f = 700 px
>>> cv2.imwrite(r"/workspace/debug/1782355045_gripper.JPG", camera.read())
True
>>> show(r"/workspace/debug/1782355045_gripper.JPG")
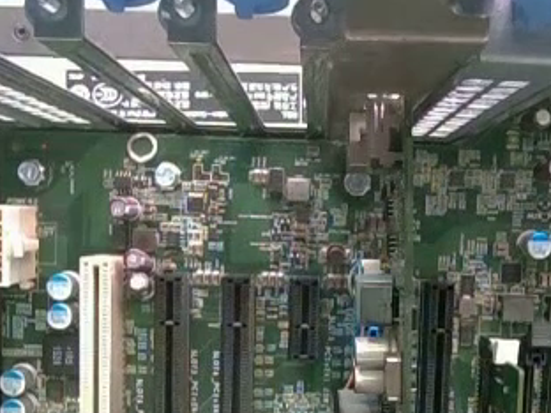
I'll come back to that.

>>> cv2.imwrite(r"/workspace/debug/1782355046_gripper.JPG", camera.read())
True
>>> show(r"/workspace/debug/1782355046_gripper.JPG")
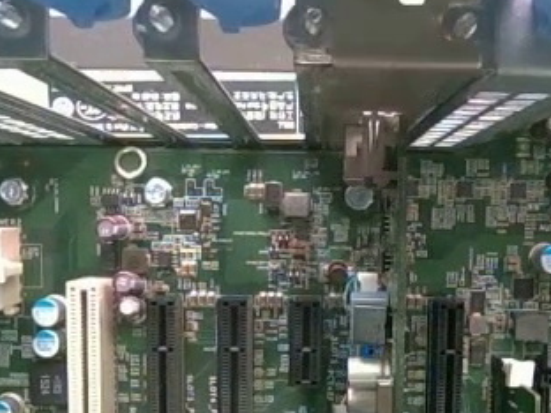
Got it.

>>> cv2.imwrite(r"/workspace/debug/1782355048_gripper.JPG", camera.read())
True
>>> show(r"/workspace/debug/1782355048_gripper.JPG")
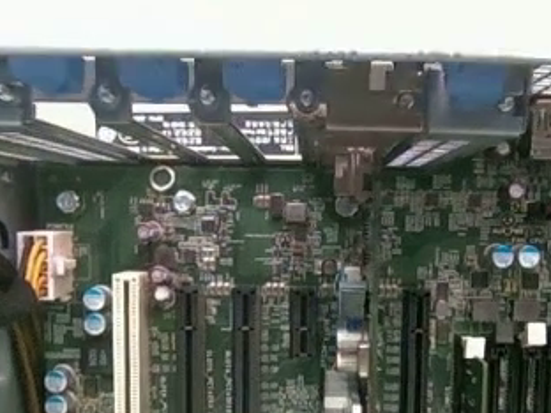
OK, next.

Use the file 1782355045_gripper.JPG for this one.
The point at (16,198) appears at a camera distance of 8.7 inches.
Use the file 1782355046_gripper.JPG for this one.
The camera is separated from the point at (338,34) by 3.7 inches.
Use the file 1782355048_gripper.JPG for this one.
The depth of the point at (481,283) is 9.7 inches.
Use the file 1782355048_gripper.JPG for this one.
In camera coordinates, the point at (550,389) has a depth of 9.5 inches.
